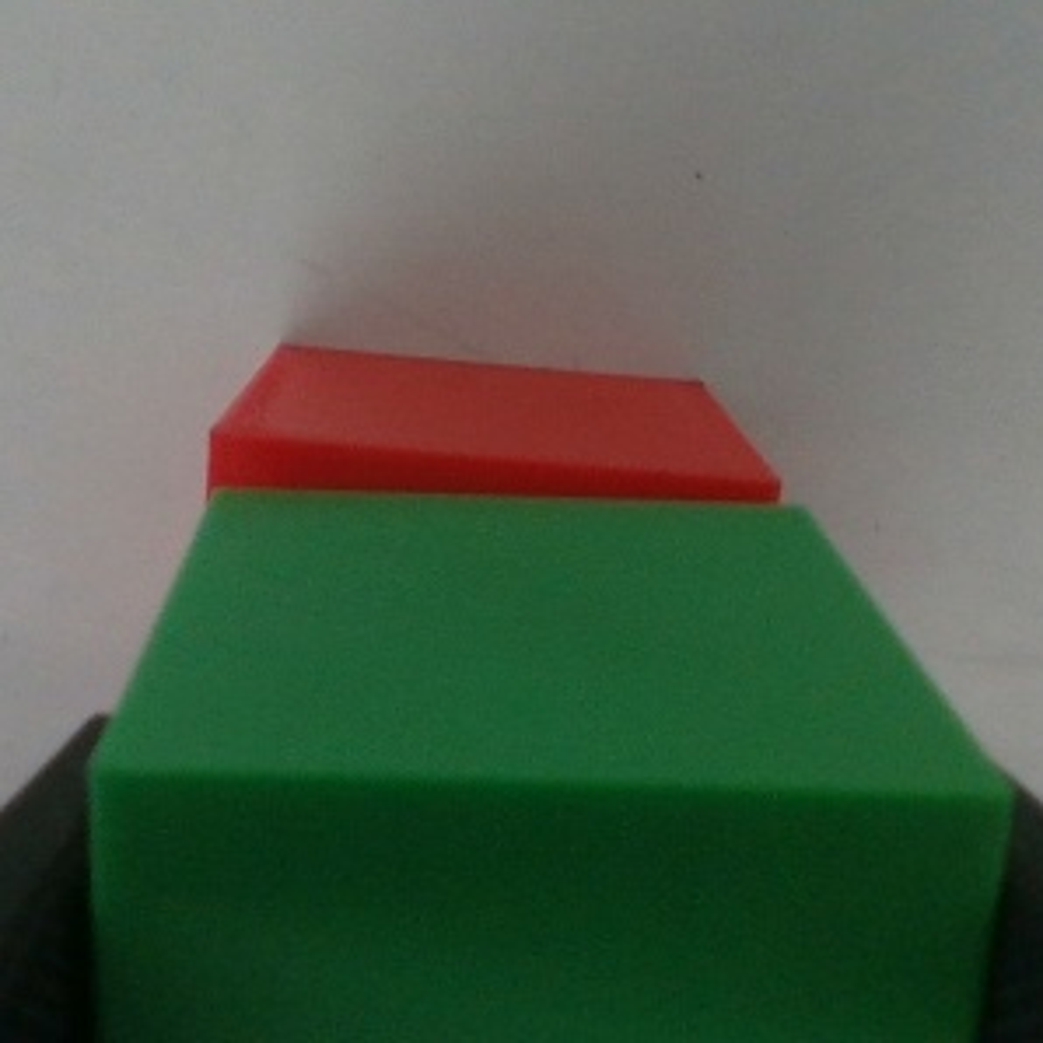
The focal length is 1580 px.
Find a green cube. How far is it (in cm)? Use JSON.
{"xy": [544, 764], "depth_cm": 9.2}
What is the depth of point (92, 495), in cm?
18.7
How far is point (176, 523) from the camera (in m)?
0.188
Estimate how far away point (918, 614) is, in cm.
18.7
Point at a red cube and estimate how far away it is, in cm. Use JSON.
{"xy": [491, 432], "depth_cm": 15.3}
